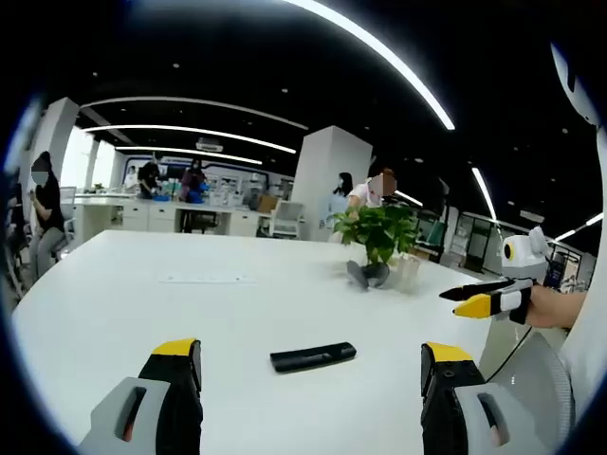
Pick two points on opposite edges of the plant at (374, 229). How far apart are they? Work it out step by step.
Real size ≈ 21.8 cm
Edges: (374, 207), (376, 262)
Apparent size = √((376 − 374)² + (262 − 207)²) = 55 px
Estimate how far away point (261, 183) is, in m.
4.932
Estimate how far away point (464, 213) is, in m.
4.452
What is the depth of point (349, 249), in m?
1.351
